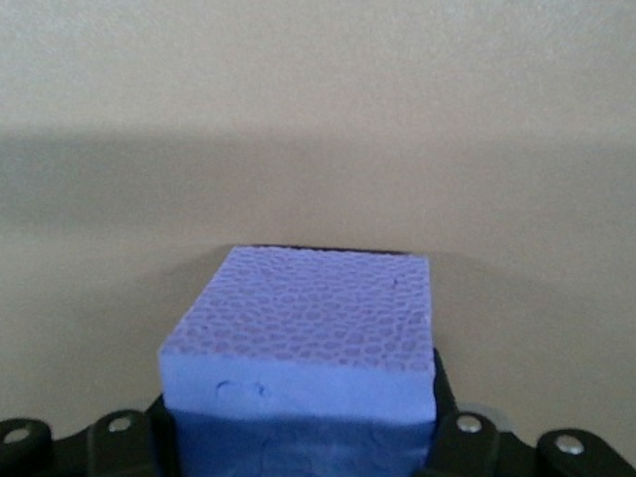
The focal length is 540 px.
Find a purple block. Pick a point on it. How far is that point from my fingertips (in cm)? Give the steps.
Where the fingertips would meet: at (318, 389), depth ≈ 16.4 cm
Purple block: at (297, 368), depth ≈ 11.1 cm
Forward = object depth - fingertip depth = 11.1 - 16.4 = -5.3 cm
Right of the fingertips ≈ -0.1 cm
Down from the fingertips ≈ -2.5 cm
Distance = sqrt(forward^2 + right^2 + down^2) = sqrt((-5.3)^2 + (-0.1)^2 + (-2.5)^2) = 5.9 cm
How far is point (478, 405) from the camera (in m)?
0.182
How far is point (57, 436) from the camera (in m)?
0.187
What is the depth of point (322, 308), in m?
0.133
